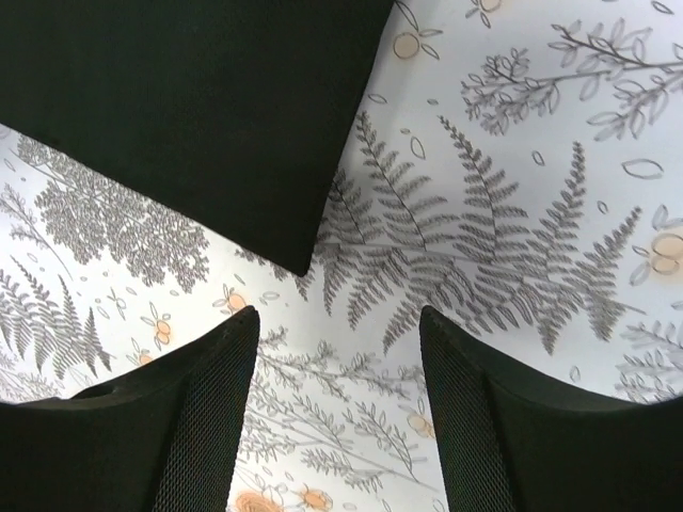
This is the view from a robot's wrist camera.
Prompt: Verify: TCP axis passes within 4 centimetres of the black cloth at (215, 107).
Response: nope

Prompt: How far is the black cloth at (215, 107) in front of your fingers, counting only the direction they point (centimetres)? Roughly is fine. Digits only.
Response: 8

